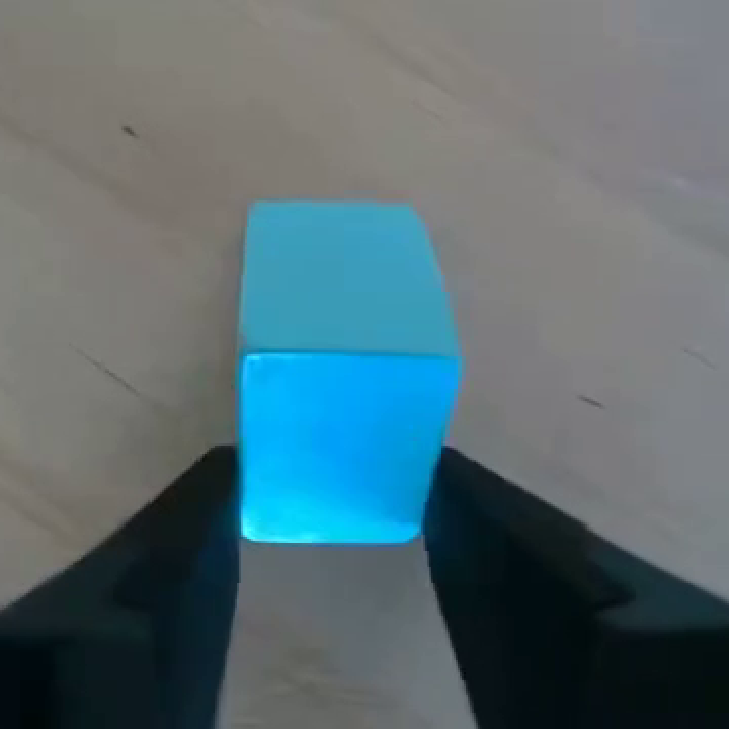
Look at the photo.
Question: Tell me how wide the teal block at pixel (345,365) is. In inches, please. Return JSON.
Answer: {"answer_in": 1.1}

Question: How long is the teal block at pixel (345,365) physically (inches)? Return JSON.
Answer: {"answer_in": 2.2}

